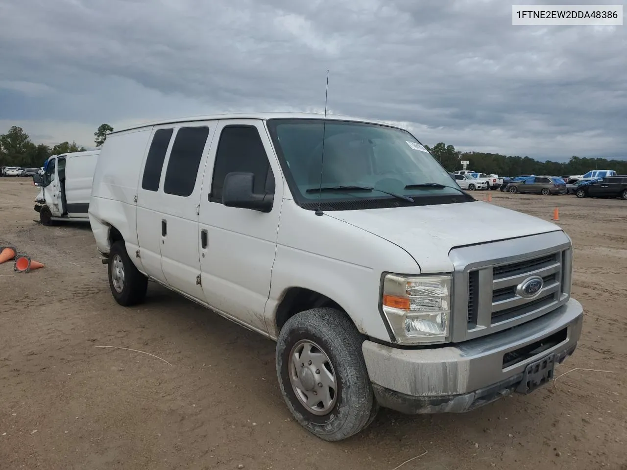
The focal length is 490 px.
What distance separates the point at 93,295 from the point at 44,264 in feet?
9.18

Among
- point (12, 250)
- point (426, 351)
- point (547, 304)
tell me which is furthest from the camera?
point (12, 250)

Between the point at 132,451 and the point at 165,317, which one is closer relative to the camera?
the point at 132,451

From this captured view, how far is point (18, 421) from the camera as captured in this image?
3441 mm

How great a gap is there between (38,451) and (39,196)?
14.0 metres

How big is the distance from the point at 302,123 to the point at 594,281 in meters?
6.33

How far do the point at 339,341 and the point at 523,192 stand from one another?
4208 centimetres

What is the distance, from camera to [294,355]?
10.9 ft

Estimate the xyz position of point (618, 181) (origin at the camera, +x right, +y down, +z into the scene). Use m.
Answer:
(20.00, -3.51, 32.19)

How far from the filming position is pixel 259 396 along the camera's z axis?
3.84m

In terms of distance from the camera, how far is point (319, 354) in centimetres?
314

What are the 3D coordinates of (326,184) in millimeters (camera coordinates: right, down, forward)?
(95, -358, 3473)

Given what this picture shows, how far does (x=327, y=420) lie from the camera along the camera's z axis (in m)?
3.14

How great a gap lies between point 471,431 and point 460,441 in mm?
162

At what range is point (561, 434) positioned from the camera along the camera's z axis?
3371 millimetres

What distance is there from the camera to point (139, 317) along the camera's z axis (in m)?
5.67

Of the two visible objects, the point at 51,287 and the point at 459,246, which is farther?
the point at 51,287

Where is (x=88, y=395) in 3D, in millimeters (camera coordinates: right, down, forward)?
(-1736, 1244, 3799)

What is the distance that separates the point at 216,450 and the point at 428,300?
1.68 m

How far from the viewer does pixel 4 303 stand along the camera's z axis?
6.29m

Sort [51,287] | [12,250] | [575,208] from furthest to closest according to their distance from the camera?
[575,208]
[12,250]
[51,287]

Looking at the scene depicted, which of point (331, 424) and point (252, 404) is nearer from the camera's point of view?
point (331, 424)

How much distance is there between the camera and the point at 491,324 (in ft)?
9.14
